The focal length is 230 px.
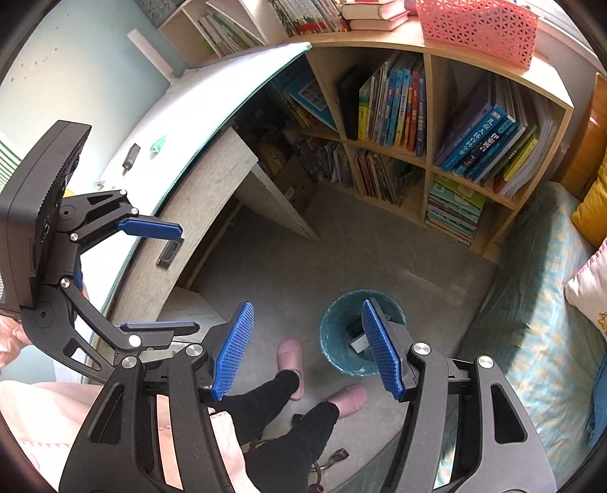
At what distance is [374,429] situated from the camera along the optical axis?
2.122 ft

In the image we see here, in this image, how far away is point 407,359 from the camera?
70 mm

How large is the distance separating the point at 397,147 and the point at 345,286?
0.555m

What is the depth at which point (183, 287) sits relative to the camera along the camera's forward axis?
3.603ft

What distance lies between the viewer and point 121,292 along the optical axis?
1.162ft

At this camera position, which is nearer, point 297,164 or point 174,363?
point 174,363

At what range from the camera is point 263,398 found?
0.569 m

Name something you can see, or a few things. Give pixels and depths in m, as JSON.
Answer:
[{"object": "dark bar", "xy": [131, 155], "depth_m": 0.421}]

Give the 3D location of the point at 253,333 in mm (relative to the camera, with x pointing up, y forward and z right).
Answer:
(-384, 965, -235)

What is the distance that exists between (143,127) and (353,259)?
942 millimetres

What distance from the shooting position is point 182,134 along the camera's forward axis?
0.354m

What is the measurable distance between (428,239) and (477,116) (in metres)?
0.589

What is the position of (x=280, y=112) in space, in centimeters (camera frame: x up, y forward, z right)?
(50.8, 76.5, -9.7)

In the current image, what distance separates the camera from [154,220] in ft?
0.565

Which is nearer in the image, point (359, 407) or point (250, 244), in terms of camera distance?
point (359, 407)

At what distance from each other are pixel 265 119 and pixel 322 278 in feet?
2.261

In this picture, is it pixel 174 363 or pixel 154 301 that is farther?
pixel 154 301

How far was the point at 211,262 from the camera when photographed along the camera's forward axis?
1.188m
